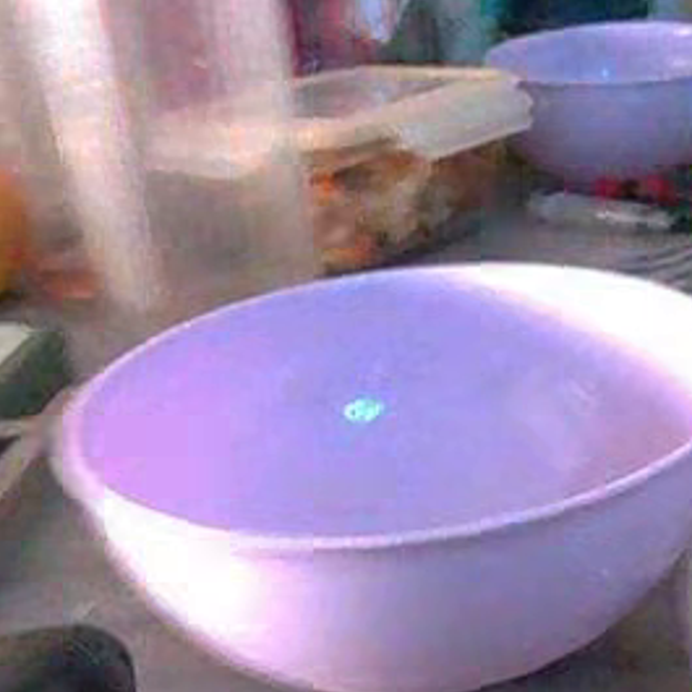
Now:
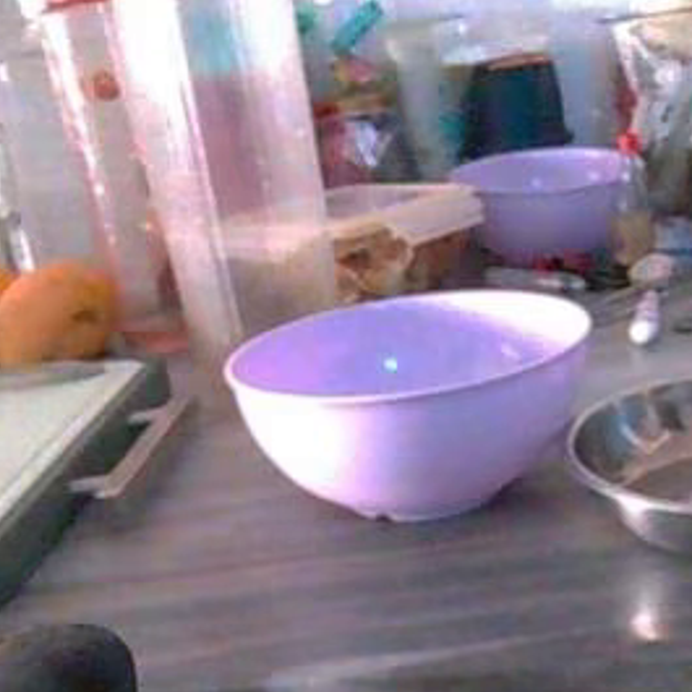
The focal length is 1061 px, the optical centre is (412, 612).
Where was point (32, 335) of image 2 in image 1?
out of view
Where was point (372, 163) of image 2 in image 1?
[381, 35]
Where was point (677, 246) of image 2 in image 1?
out of view
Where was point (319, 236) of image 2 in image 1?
[287, 148]
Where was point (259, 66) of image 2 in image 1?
out of view
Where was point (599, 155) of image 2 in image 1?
out of view
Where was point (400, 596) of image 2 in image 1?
out of view
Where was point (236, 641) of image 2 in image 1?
out of view
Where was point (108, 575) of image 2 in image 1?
out of view
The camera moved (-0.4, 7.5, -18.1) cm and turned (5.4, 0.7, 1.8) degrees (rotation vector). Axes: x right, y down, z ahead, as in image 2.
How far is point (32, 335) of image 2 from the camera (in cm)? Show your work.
In image 1: out of view, so can't triangulate
Estimated depth ~ 64.3 cm
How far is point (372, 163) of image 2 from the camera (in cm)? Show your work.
In image 1: (381, 35)
Lens distortion: small
With the camera's turn undone = (381, 35) rotated by (-5.4, -0.7, -1.8) degrees = (354, 160)
Disparity in x = 354 - 372 = -18 px
Pixels from centre = 354 - 412 = -58 px
Depth = (focal length * move right - pixels from centre * move ahead) / disparity = (1061 * (-0.4) - (-58) * (-18.1)) / (-18) = (-424.4 - 1049.8) / (-18) = -1474.2 / (-18) = 81.9 cm
